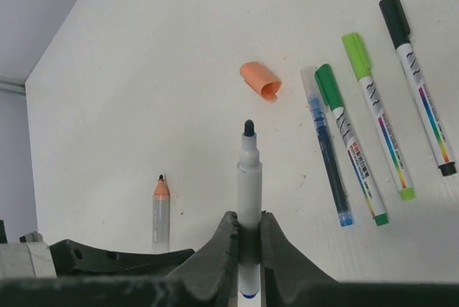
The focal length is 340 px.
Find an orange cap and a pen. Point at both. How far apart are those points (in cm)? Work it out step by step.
Orange cap: at (258, 76), depth ≈ 31.6 cm
Pen: at (390, 5), depth ≈ 24.9 cm
Difference in the image plane ≈ 10.3 cm
Depth difference = 31.6 − 24.9 = 6.7 cm
Straight-line distance = √(difference in the image plane² + depth difference²) = √(10.3² + 6.7²) = 12.3 cm
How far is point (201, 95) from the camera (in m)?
0.395
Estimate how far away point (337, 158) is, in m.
0.283
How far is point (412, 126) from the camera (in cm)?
24.6
